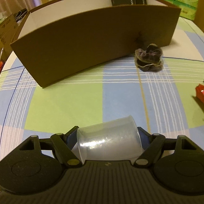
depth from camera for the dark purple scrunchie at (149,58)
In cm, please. 19.2 centimeters.
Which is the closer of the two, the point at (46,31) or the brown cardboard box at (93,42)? The point at (46,31).
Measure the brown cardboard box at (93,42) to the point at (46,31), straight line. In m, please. 0.082 meters.
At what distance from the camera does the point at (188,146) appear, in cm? 7.1 centimeters.
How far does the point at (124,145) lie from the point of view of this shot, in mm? 116 millimeters.
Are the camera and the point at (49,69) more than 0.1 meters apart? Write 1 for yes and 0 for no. 1
